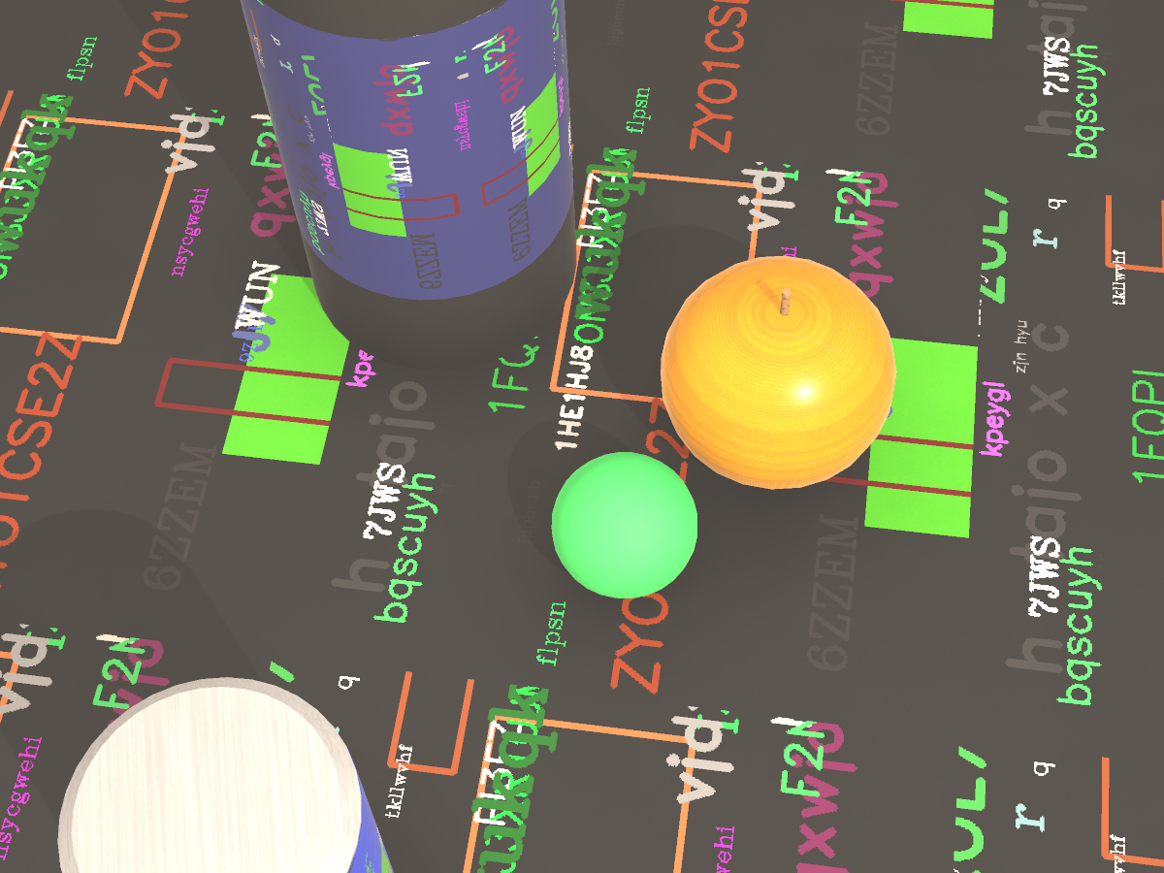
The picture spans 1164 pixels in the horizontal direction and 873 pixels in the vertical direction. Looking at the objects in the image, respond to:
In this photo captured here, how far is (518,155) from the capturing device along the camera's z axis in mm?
536

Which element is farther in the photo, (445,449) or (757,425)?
(445,449)

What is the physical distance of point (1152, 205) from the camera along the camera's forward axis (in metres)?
0.64

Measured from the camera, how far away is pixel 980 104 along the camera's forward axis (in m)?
0.66

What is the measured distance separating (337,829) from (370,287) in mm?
214

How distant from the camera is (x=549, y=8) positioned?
0.51m

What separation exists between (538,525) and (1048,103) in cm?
23.9

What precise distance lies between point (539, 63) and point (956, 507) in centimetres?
18.7

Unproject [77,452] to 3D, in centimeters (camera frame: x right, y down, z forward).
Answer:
(-15.9, 0.5, 59.9)

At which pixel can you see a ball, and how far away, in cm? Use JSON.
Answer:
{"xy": [625, 525], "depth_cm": 53.5}

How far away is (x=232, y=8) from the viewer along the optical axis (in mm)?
693

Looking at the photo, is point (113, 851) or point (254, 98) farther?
point (254, 98)

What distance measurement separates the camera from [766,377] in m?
0.54

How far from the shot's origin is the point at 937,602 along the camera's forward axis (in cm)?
56.5

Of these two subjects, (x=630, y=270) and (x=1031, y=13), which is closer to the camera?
(x=630, y=270)

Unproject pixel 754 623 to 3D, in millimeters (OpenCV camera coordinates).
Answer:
(51, 55, 563)

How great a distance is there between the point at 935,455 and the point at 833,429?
0.06 metres

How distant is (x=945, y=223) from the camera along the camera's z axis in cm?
63.5
